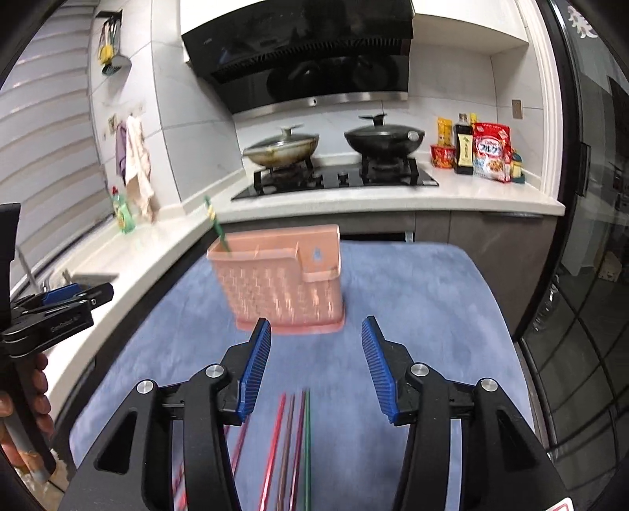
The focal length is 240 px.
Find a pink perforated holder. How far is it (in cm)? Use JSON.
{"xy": [280, 275], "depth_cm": 31.7}
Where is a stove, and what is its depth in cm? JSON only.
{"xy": [302, 176], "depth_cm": 97.9}
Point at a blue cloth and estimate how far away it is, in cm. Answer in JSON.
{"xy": [429, 298], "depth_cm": 39.5}
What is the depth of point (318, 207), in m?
0.730
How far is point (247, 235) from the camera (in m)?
0.368
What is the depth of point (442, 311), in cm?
36.4
